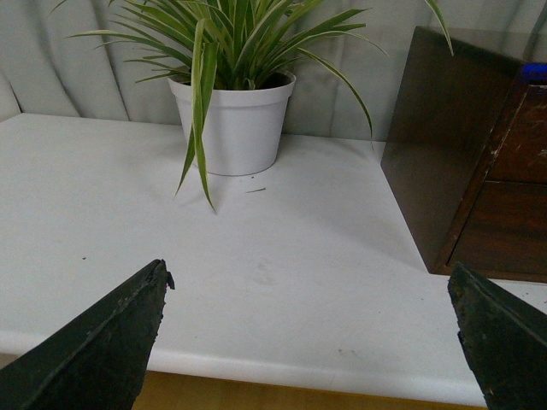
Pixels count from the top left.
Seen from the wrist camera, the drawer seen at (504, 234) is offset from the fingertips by 8.1 inches to the right.
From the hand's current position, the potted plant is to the left.
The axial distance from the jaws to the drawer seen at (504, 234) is 7.2 inches.
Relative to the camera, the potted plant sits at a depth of 17.0 inches.
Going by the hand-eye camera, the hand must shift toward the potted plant up.
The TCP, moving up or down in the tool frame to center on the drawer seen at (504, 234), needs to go 4.4 inches down.
